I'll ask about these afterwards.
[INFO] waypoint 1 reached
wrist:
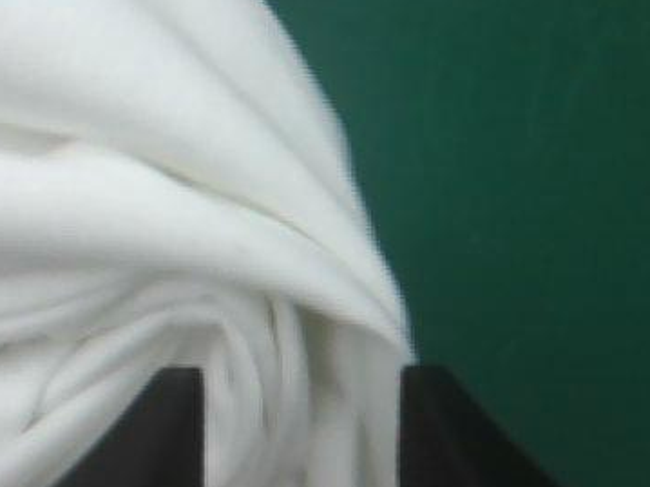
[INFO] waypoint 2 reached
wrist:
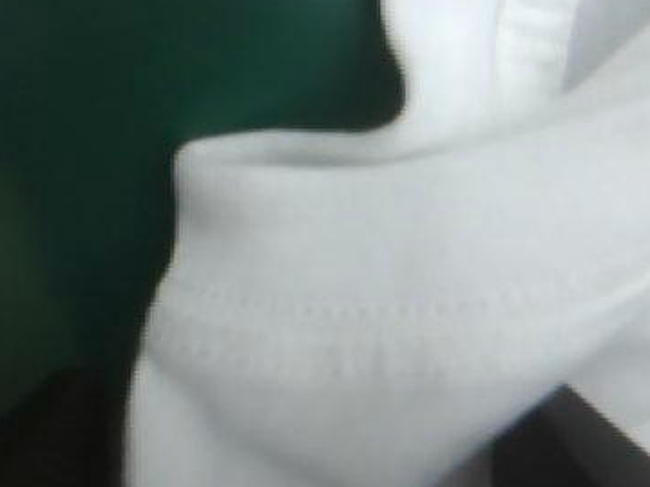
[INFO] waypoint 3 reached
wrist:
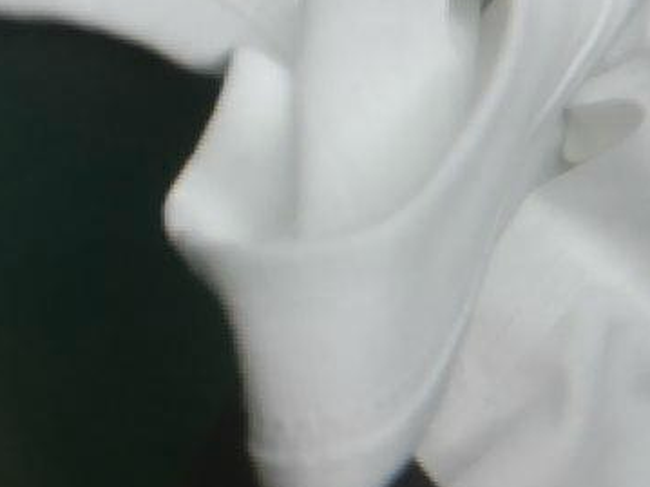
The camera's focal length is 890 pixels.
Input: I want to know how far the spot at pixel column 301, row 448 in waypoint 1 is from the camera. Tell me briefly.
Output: 15.4 centimeters.
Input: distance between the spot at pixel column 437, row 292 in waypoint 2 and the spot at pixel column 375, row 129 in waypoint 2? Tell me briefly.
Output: Roughly 2.3 centimeters.
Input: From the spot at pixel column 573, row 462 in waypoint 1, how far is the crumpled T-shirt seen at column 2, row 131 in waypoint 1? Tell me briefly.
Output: Around 14.5 centimeters.
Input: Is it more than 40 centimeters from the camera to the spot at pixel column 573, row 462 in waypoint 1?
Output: no
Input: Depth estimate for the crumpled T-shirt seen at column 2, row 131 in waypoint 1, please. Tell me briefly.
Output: 12.2 centimeters from the camera.
